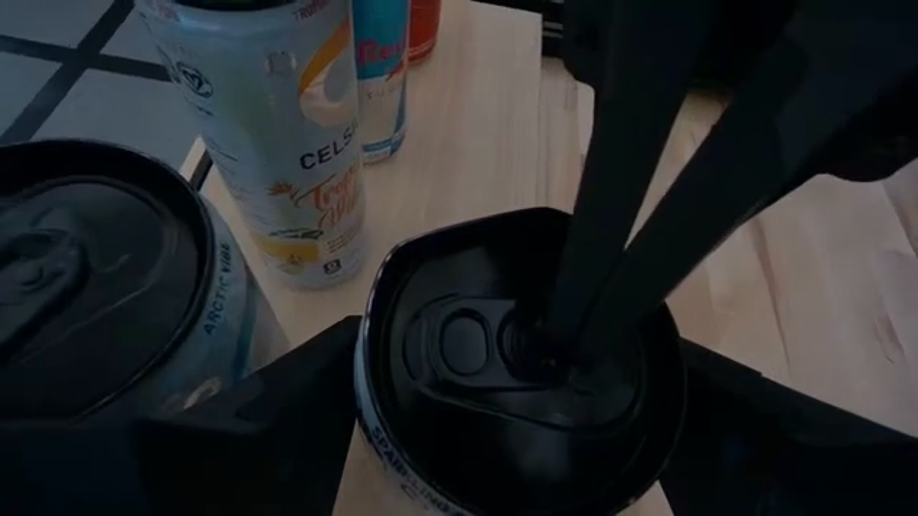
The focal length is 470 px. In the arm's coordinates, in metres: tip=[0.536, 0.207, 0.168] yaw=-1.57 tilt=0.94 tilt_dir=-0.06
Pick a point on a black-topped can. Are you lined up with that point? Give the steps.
Black-topped can: pixel (138, 323)
Spot straight below the gripper: (505, 343)
Gap right in the picture ≈ -0.062 m
Gap up in the picture ≈ -0.014 m, ignoring height (the point only appears above the landing spot because of the viewpoint)
Picture right, in the arm's axes = (cos(yaw), sin(yaw)) = (cos(-1.57), sin(-1.57)) = (0.001, -1.000)
Picture up, in the arm's axes = (-sin(yaw), cos(yaw)) = (1.000, 0.001)
Move = gap right × picture right + gap up × picture up = -0.062 × (0.001, -1.000) + (-0.014) × (1.000, 0.001) = (-0.014, 0.062) m
Goal = tip + move = (0.536, 0.207) + (-0.014, 0.062) = (0.522, 0.269) m
Length of the move = √((-0.014)² + 0.062²) = 0.064 m
Lined up (within 0.02 m)? 0.064 ≥ 0.02, so no
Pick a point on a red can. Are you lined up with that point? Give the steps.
Red can: pixel (425, 27)
Spot straight below the gripper: (505, 343)
Gap right in the picture ≈ -0.030 m
Gap up in the picture ≈ 0.259 m
Picture right, in the arm's axes = (cos(yaw), sin(yaw)) = (cos(-1.57), sin(-1.57)) = (0.001, -1.000)
Picture up, in the arm's axes = (-sin(yaw), cos(yaw)) = (1.000, 0.001)
Move = gap right × picture right + gap up × picture up = -0.030 × (0.001, -1.000) + 0.259 × (1.000, 0.001) = (0.259, 0.030) m
Goal = tip + move = (0.536, 0.207) + (0.259, 0.030) = (0.795, 0.237) m
Length of the move = √(0.259² + 0.030²) = 0.261 m
Lined up (within 0.02 m)? 0.261 ≥ 0.02, so no
